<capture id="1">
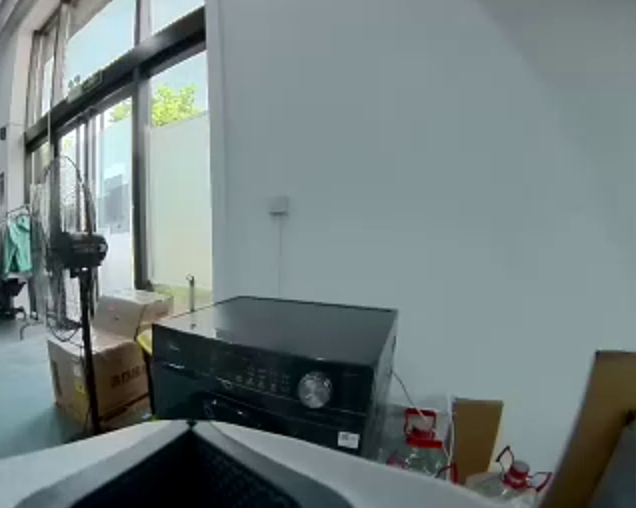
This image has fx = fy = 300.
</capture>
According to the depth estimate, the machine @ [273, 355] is 0.60 metres from the camera.
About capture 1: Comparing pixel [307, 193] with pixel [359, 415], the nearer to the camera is pixel [359, 415].
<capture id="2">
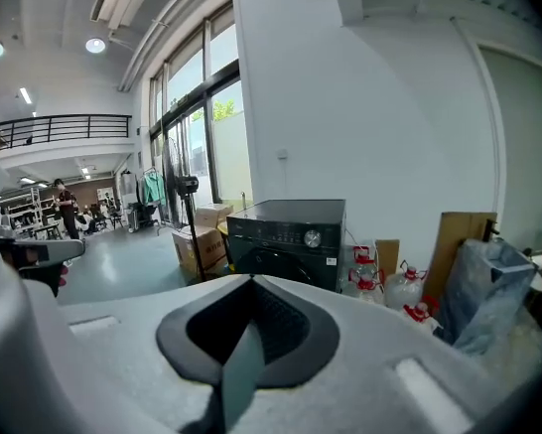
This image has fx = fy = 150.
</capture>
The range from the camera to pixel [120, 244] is 2.26 metres.
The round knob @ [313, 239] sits 0.58 metres from the camera.
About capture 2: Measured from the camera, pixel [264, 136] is 1.32 metres away.
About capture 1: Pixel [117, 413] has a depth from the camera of 1.32 metres.
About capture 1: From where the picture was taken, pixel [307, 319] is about 0.90 metres away.
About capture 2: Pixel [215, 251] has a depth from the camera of 1.72 metres.
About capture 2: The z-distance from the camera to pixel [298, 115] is 1.12 metres.
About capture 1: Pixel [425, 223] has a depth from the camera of 1.21 metres.
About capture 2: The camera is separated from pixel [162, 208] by 3.14 metres.
